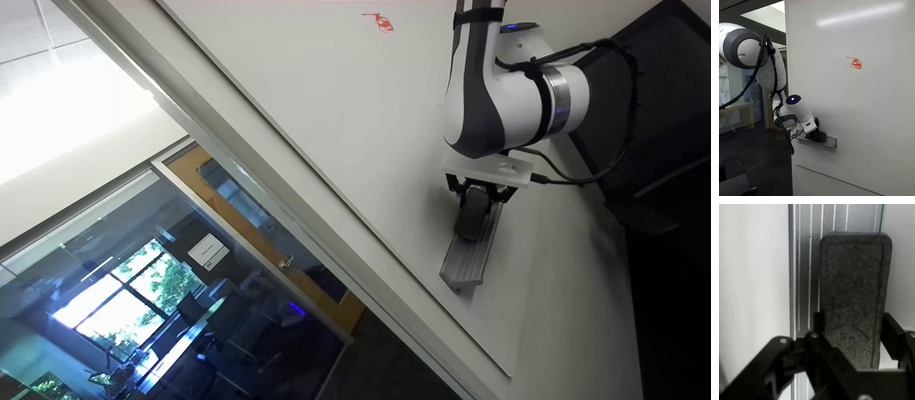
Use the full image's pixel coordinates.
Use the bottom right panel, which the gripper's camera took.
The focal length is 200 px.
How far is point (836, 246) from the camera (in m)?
0.132
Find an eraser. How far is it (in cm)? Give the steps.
Position in the image: (853, 285)
Endpoints: (819, 299), (885, 301)
Span in the image = sqrt((885 - 819)**2 + (301 - 299)**2) = 66 px
Physical span ~ 4.7 cm
Depth = focal length * physical span / span in the image = 200 * 4.7 / 66 = 14.2 cm
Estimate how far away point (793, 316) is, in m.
0.164
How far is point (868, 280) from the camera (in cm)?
13.7
